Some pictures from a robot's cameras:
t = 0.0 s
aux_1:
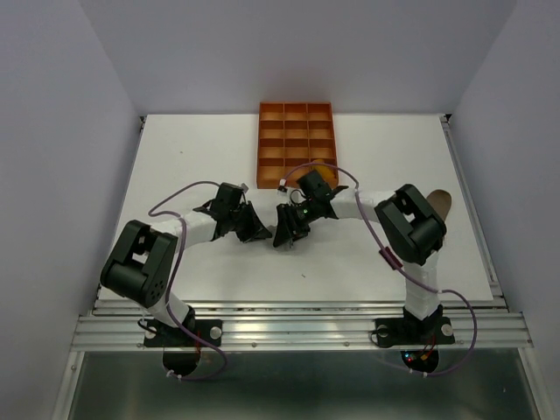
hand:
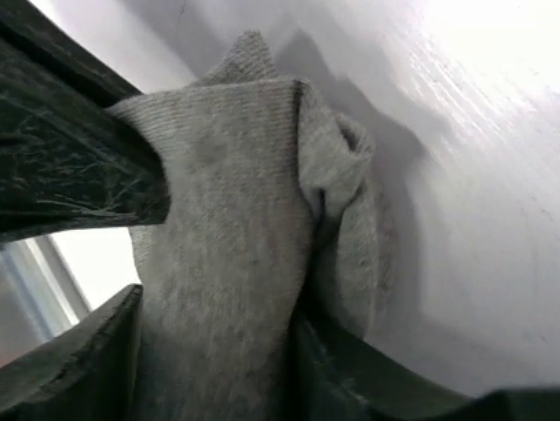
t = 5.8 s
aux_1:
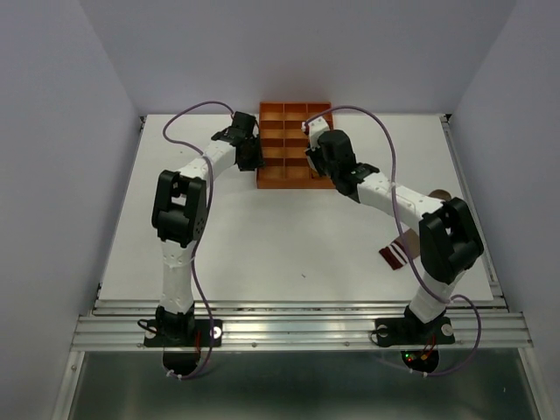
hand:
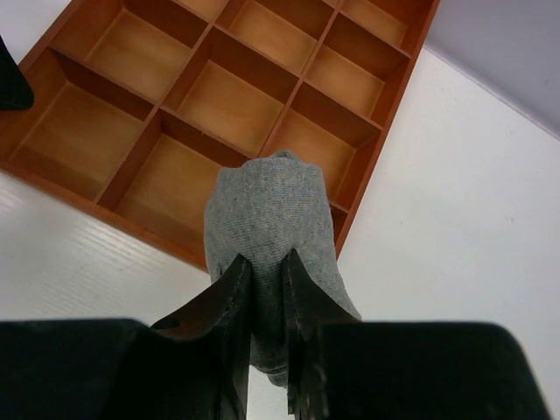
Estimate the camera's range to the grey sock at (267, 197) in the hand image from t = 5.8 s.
13.1 cm
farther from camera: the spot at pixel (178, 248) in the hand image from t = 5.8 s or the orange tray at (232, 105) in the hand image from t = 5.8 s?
The orange tray at (232, 105) in the hand image from t = 5.8 s
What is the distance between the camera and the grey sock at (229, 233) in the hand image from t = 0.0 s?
11.2 cm
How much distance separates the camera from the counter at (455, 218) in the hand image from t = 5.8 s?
36.1 cm
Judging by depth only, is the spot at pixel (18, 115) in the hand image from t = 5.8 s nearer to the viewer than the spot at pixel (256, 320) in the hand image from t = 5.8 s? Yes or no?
No
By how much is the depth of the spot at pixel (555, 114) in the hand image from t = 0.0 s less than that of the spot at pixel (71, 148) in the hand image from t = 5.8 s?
18.1 cm
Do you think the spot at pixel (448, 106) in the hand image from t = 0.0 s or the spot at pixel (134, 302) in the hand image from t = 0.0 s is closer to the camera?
The spot at pixel (448, 106) in the hand image from t = 0.0 s
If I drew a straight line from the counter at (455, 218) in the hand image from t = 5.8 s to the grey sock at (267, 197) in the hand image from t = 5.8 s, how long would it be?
29.8 cm
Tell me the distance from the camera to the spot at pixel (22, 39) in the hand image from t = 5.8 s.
27.5 cm
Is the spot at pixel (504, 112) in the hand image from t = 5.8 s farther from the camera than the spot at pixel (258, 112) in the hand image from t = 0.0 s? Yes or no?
Yes
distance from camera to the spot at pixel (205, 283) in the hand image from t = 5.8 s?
28.2 cm
